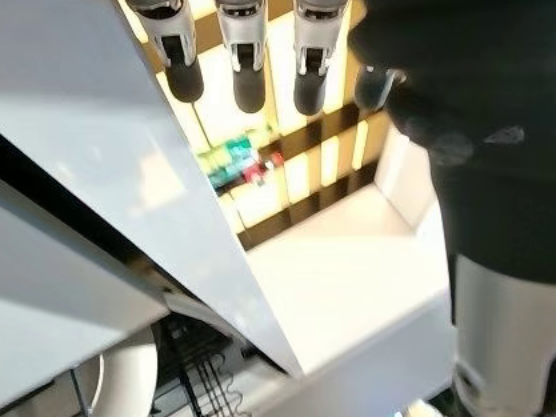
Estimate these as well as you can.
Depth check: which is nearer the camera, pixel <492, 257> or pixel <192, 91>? Checking pixel <492, 257> against pixel <192, 91>, the one with less depth is pixel <492, 257>.
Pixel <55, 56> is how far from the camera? Measured from the camera, pixel <55, 56> is 10.0 centimetres away.
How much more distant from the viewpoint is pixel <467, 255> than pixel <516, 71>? The front-to-back separation from pixel <516, 71> back to pixel <467, 255> is 3.4 centimetres.
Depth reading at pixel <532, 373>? The camera sees pixel <532, 373> at a depth of 10.2 centimetres.
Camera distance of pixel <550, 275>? Pixel <550, 275> is at a depth of 8.2 centimetres.
